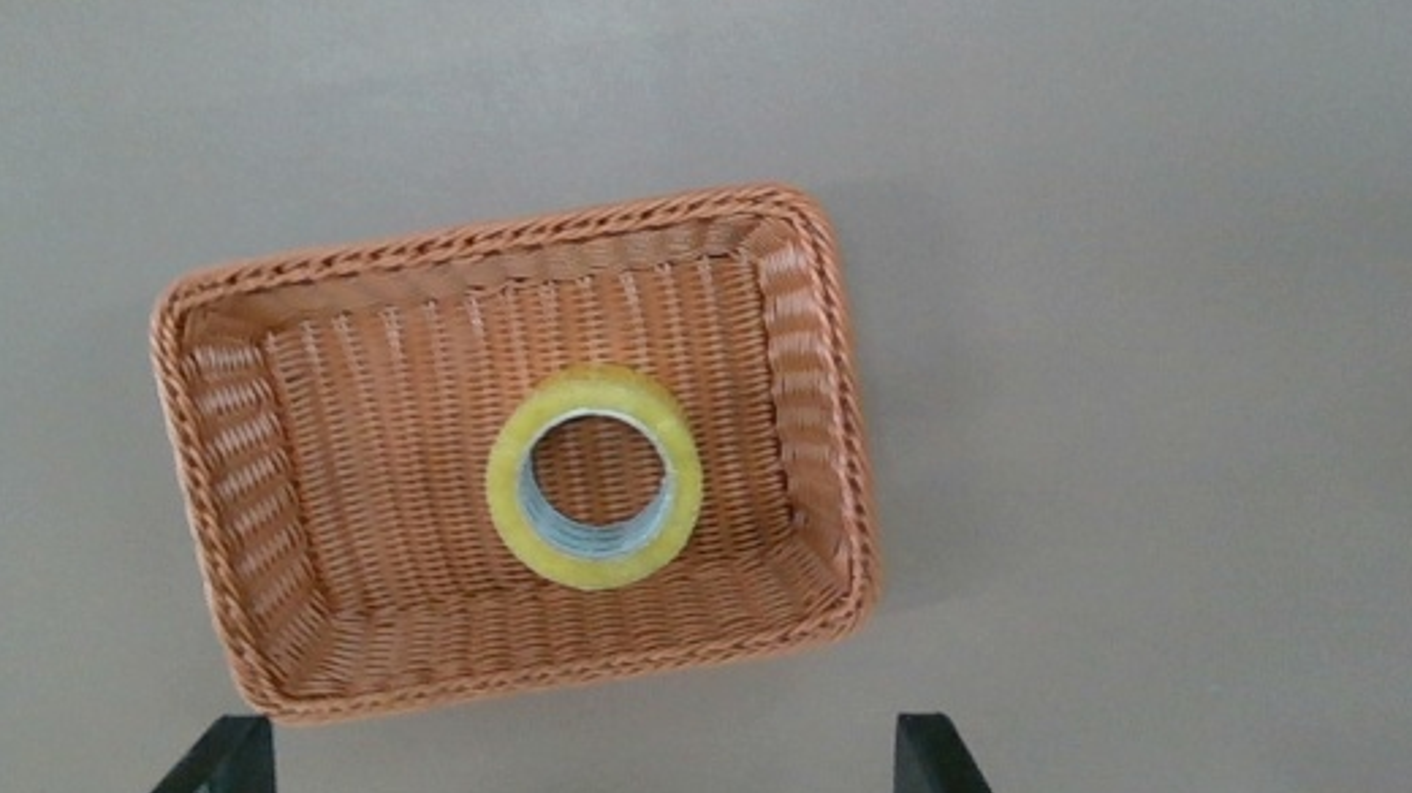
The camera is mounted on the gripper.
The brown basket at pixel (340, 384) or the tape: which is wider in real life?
The brown basket.
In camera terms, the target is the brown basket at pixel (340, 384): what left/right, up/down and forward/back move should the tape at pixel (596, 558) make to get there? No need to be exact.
144 mm to the left / 88 mm up / 37 mm forward.
